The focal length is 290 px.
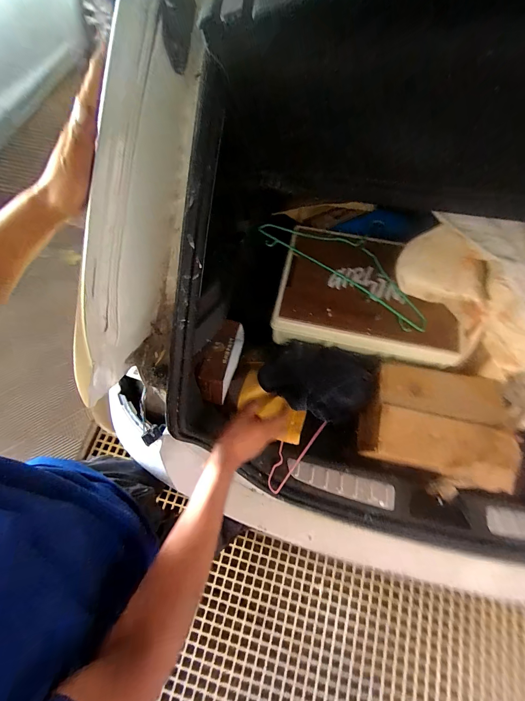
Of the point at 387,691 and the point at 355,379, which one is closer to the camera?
the point at 387,691

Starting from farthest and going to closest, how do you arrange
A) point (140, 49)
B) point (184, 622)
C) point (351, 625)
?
point (351, 625), point (140, 49), point (184, 622)

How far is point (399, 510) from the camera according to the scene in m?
0.672

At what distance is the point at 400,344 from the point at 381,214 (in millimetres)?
339

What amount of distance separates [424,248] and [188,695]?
0.727 metres

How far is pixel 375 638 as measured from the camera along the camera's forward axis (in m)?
0.452

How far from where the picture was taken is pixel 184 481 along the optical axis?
0.669 m

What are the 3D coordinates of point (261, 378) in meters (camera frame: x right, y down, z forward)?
(-0.004, 0.072, 0.751)

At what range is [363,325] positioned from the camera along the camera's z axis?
25.39 inches

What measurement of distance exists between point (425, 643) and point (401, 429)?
33.0cm

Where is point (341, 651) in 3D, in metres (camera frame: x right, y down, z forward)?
(0.121, 0.461, 0.447)

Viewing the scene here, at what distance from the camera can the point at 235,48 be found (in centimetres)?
24.2

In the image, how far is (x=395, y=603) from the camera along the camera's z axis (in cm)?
47.1

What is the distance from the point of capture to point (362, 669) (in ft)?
1.444

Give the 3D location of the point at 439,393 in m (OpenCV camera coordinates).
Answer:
(0.388, 0.095, 0.640)

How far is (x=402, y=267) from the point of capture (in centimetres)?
59.6

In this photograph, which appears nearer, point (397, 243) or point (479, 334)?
point (479, 334)

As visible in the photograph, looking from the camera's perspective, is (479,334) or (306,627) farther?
(479,334)

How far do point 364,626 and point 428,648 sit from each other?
9.8 cm

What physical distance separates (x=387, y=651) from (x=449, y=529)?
0.297 m

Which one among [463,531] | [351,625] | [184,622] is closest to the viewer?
[184,622]

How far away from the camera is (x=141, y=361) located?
1.407ft

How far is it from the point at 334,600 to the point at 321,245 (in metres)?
0.720
